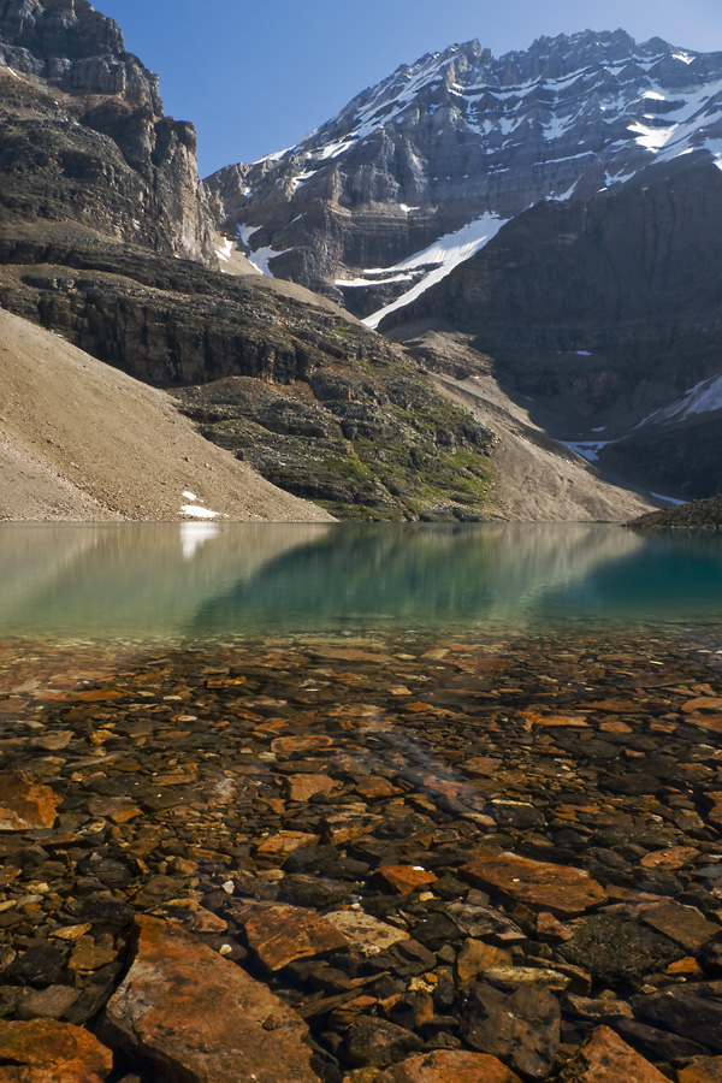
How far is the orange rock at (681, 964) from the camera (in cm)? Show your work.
Edges: (665, 970), (702, 970)
Real size ≈ 27.7 cm
Apparent size = 702 - 665 = 37 px
Focal length ≈ 700 px
Distance from the camera = focal length · real size / apparent size = 700 · 27.7 / 37 = 524.1 cm
